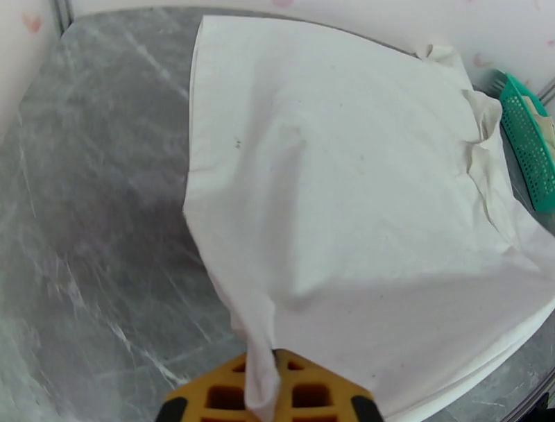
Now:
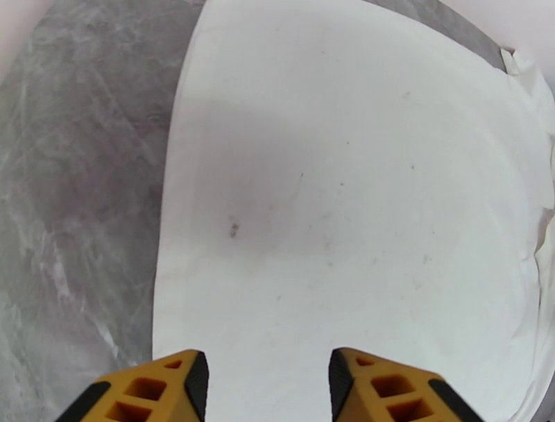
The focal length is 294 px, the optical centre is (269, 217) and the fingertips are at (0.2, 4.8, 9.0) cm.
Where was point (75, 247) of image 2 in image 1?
[86, 265]
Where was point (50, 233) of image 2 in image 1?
[63, 259]
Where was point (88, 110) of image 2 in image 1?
[82, 163]
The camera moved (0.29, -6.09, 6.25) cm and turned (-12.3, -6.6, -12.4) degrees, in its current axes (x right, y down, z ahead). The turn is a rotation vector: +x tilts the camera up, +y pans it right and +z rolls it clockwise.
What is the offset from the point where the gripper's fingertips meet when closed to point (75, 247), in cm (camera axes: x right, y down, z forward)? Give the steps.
Match in image 1: (86, 265)
Lens distortion: small
With the camera's turn undone = (86, 265) rotated by (12.3, 6.6, 12.4) degrees = (131, 166)
Shift in y = 166 - 247 = -81 px
Pixels from centre = 166 - 217 = -51 px
Depth = (focal length * move down - pixels from centre * move ahead) / shift = (294 * (-6.09) - (-51) * 6.25) / (-81) = (-1790.46 - (-318.75)) / (-81) = -1471.71 / (-81) = 18.2 cm
Right of the camera ~ -14.7 cm
Down from the camera ~ 2.2 cm
From the fingertips = (right, down, depth) - fingertips = (-14.7, 2.2, 18.2) - (0.2, 4.8, 9.0) = (-14.9, -2.6, 9.2) cm
Would the fingertips close on that exact spot? no
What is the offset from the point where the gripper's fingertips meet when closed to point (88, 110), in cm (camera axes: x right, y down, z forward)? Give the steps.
Match in image 1: (82, 163)
Lens distortion: small
With the camera's turn undone = (82, 163) rotated by (12.3, 6.6, 12.4) degrees = (137, 63)
Shift in x = 137 - 88 = 49 px
Pixels from centre = 137 - 269 = -132 px
Depth = (focal length * move right - pixels from centre * move ahead) / shift = (294 * 0.29 - (-132) * 6.25) / 49 = (85.26 - (-825)) / 49 = 910.26 / 49 = 18.6 cm
Right of the camera ~ -14.5 cm
Down from the camera ~ -8.6 cm
From the fingertips = (right, down, depth) - fingertips = (-14.5, -8.6, 18.6) - (0.2, 4.8, 9.0) = (-14.7, -13.4, 9.6) cm
Would the fingertips close on that exact spot? no
